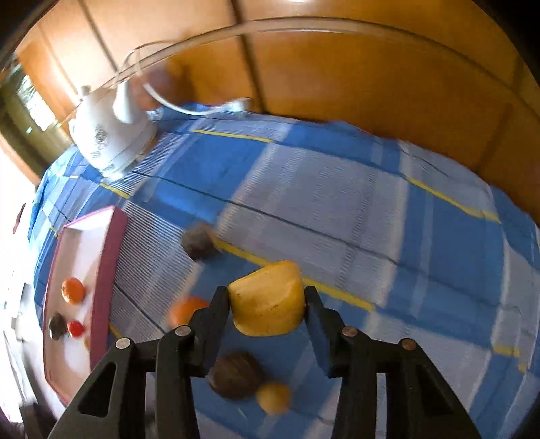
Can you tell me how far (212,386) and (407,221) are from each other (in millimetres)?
242

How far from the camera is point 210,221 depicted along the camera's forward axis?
0.22 meters

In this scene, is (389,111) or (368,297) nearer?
(368,297)

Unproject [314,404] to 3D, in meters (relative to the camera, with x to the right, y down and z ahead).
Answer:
(0.041, 0.141, 0.127)

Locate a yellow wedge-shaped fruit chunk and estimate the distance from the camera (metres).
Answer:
(268,297), 0.099 metres

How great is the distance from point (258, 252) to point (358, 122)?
24.8 centimetres

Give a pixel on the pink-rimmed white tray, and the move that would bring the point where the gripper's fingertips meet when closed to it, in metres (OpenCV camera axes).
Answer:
(101,290), offset (-0.199, 0.030, 0.056)

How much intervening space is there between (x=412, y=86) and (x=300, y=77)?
0.531 feet

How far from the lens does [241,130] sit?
29.2cm

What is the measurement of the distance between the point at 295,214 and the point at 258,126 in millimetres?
173

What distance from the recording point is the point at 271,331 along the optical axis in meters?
0.10

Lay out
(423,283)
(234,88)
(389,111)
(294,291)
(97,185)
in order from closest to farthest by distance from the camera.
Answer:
(294,291)
(423,283)
(389,111)
(234,88)
(97,185)

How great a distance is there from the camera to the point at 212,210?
23.1 cm

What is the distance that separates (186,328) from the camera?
0.253 ft

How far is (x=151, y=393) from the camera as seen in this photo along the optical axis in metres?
0.14

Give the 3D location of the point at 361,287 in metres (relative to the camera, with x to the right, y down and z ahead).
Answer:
(0.085, 0.046, 0.165)

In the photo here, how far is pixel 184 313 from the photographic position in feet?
0.49

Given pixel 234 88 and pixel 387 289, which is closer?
pixel 387 289

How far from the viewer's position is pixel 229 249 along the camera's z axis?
0.676ft
